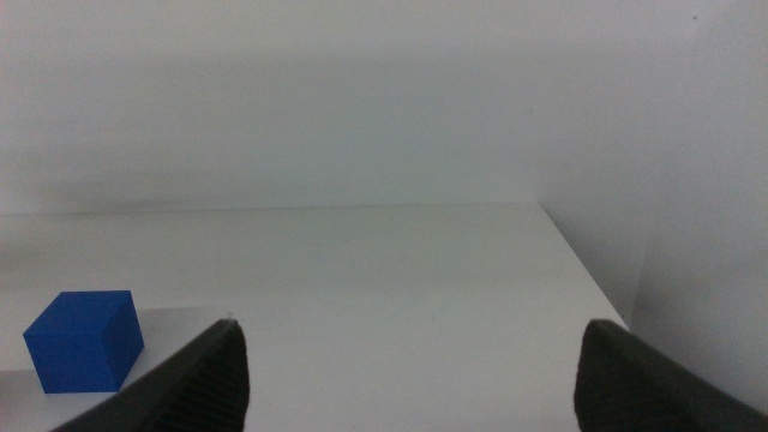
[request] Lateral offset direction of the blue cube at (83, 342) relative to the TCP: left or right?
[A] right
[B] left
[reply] B
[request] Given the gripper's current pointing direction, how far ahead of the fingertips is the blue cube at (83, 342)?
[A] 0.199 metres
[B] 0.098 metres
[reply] A
